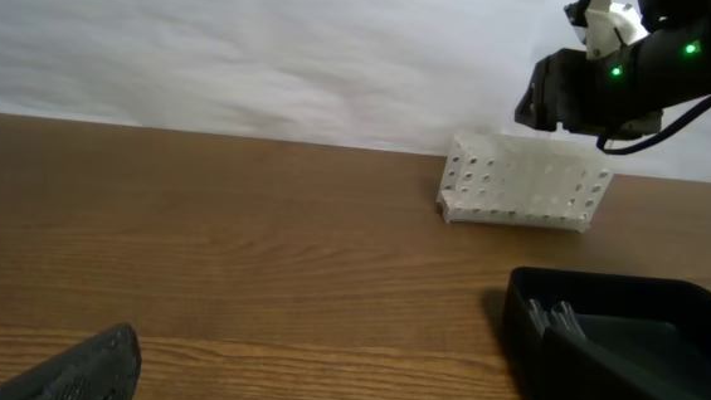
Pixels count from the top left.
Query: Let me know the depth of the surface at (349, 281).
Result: 37 cm.
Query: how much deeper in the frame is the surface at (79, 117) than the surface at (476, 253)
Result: 15 cm.
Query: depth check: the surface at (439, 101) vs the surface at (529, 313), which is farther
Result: The surface at (439, 101).
